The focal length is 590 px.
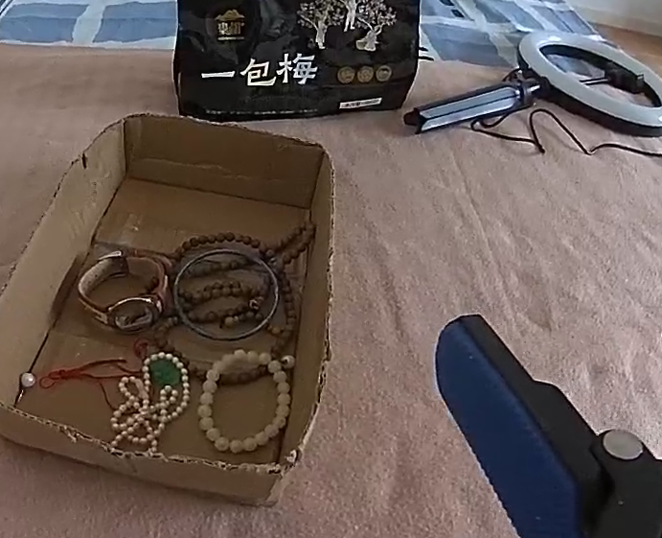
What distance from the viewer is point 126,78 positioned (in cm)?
55.4

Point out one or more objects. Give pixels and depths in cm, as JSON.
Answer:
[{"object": "jewelry", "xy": [185, 348], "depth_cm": 36.2}, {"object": "cardboard box", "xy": [42, 251], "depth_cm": 33.0}, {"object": "bed", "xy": [468, 299], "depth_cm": 43.9}]

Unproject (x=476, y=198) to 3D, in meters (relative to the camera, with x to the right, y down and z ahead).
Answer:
(0.134, -0.059, 0.525)

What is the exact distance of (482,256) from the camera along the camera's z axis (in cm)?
47.4

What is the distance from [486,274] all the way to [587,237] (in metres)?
0.13

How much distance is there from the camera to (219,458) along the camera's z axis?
0.31 metres

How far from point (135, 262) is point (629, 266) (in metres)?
0.42

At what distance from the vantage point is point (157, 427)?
1.047 ft

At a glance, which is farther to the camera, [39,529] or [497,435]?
[39,529]

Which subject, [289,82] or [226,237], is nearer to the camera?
[226,237]

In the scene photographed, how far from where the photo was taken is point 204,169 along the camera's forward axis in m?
0.45

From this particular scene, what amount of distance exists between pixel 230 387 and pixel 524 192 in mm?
344

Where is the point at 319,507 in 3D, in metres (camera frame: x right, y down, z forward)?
(0.000, 0.134, 0.314)

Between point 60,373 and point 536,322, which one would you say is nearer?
point 60,373

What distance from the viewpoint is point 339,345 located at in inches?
15.43

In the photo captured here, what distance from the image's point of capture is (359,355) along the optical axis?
0.39 meters

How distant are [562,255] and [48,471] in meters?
0.42

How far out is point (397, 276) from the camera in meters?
0.44
